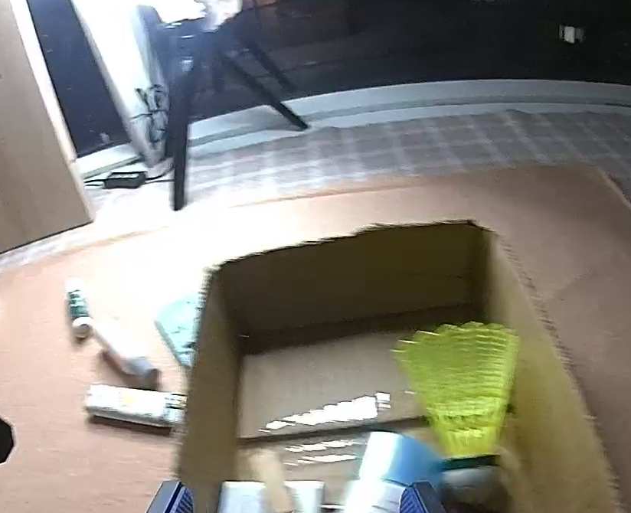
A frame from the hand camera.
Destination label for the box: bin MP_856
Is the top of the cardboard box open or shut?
Open
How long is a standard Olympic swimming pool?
An Olympic swimming pool is 50 metres long.
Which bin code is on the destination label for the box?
MP_856
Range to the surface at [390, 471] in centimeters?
18.7 cm
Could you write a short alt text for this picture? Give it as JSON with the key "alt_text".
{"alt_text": "A cardboard box holding a yellow shuttlecock and other items, with a few small tubes lying outside it."}
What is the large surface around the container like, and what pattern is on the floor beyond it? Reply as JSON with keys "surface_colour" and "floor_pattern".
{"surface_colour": "light brown", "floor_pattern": "checked"}
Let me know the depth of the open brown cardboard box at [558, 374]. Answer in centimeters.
18.4 cm
